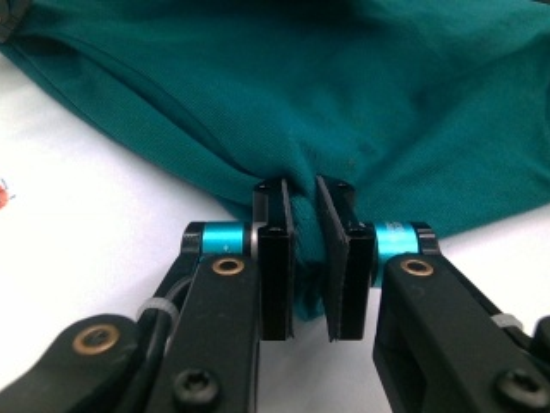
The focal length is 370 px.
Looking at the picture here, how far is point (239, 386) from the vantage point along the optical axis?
0.05 m

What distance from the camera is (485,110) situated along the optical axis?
0.14m

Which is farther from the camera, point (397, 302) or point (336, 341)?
point (336, 341)

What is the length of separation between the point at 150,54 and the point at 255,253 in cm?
9.5

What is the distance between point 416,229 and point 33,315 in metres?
0.10

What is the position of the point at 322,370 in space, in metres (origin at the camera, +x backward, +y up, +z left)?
(-0.096, -0.042, -0.012)

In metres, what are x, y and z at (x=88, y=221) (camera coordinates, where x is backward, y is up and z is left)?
(-0.112, -0.004, 0.057)

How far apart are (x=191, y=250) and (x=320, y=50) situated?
11.8 centimetres

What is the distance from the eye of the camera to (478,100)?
0.15 metres

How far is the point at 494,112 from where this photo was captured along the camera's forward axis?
0.474 ft

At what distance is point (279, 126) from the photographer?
117mm

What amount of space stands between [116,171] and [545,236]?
14.6 cm

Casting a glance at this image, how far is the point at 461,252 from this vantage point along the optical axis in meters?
0.11

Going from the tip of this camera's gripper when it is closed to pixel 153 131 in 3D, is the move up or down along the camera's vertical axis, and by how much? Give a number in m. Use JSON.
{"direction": "up", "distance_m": 0.031}

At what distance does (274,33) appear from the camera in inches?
6.45

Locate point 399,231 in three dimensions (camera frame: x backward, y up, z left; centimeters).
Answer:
(-8.4, -0.6, -2.8)

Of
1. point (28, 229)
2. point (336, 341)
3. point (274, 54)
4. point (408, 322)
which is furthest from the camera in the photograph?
point (274, 54)

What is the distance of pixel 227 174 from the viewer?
0.350 feet

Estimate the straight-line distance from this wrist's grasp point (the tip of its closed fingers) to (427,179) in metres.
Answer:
0.04

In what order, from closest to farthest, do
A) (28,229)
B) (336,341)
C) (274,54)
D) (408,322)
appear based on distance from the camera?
(408,322) → (336,341) → (28,229) → (274,54)

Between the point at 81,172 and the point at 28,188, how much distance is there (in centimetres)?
1.6

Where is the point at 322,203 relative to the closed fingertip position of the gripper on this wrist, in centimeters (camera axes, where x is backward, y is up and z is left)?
(1.9, 0.8, -0.4)

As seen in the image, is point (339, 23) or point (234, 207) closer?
point (234, 207)

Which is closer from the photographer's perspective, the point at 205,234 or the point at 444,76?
the point at 205,234

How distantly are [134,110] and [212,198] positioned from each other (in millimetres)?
41

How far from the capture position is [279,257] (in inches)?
3.13

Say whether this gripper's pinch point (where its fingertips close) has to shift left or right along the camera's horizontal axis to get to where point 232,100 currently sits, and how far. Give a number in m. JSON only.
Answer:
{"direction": "left", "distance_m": 0.021}
